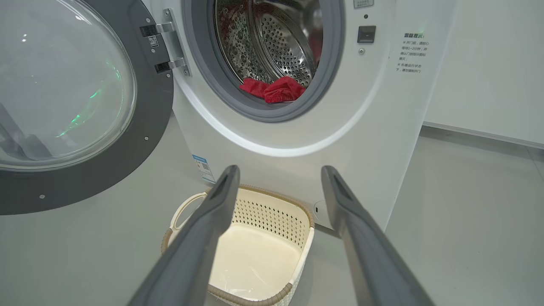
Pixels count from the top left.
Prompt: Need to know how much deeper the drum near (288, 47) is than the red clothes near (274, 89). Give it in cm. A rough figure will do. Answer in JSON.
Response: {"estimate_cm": 22}

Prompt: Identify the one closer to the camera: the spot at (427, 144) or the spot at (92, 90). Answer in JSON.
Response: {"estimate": "spot at (92, 90)"}

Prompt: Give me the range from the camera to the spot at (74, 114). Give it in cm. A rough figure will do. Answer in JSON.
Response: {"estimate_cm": 33}

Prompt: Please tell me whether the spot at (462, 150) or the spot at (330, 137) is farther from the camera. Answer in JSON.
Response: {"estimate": "spot at (462, 150)"}

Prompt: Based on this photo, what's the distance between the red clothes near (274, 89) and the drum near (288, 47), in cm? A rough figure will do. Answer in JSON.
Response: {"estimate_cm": 31}

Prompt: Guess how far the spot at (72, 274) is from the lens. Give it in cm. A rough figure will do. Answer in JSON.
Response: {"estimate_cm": 50}

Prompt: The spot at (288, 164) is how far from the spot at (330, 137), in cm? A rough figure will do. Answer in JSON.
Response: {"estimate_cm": 12}

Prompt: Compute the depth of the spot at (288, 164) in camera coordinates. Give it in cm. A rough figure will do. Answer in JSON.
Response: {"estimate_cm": 45}

